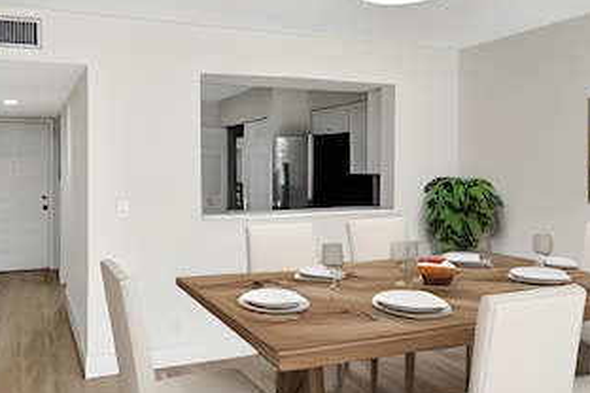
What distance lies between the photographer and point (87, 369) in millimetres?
3684

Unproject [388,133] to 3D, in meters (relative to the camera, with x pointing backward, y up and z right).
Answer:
(-4.91, 0.53, 0.76)

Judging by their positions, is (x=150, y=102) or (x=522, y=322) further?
(x=150, y=102)

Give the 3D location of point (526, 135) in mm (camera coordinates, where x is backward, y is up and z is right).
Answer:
(-4476, 466, 1711)

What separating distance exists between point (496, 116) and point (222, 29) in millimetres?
2265

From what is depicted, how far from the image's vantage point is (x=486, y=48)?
4.78 metres

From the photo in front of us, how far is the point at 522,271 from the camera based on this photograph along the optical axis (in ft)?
9.20

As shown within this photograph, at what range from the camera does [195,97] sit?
4.01m

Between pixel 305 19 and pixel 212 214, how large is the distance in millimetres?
1545

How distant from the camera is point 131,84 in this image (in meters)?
3.79

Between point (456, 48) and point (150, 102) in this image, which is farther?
point (456, 48)

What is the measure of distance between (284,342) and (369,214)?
304 centimetres

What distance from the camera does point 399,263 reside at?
8.68ft

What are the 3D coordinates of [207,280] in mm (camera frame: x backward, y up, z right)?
(-2721, -390, -418)

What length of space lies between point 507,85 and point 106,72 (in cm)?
300

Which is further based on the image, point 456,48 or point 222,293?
point 456,48

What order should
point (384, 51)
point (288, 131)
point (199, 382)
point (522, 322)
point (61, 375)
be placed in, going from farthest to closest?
1. point (288, 131)
2. point (384, 51)
3. point (61, 375)
4. point (199, 382)
5. point (522, 322)

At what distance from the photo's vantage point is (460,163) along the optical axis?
509 centimetres

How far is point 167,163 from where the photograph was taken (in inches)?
156

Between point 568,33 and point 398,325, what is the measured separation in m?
3.03

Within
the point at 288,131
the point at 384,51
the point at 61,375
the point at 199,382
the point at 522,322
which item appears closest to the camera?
the point at 522,322

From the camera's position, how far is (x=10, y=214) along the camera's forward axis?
23.3ft

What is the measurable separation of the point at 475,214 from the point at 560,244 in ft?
2.04
